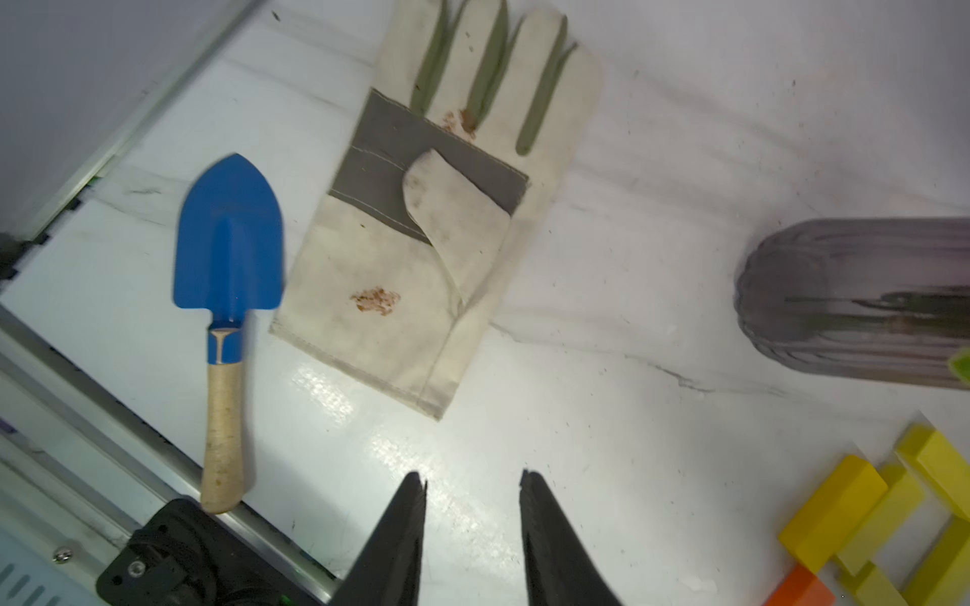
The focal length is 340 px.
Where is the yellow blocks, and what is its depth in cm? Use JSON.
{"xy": [839, 513], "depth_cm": 27.4}
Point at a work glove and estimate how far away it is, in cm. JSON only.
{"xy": [435, 236], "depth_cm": 22.3}
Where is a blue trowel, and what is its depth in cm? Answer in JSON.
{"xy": [228, 236], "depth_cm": 21.7}
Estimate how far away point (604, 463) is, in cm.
26.1
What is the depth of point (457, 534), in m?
0.25
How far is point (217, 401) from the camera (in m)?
0.21
